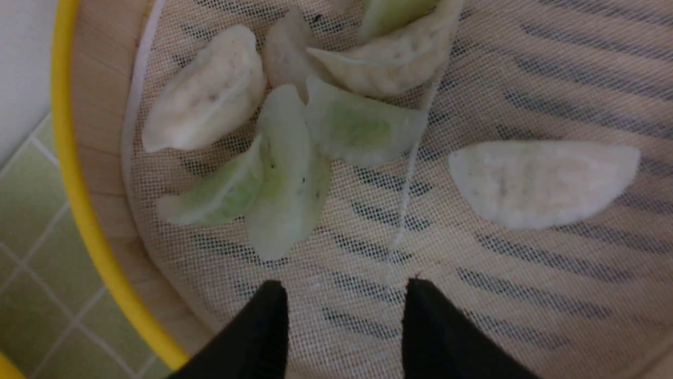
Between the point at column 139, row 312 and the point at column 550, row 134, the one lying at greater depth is the point at column 550, row 134.
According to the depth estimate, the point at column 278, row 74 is 0.187 meters from the camera.
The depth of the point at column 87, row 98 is 0.172 meters.
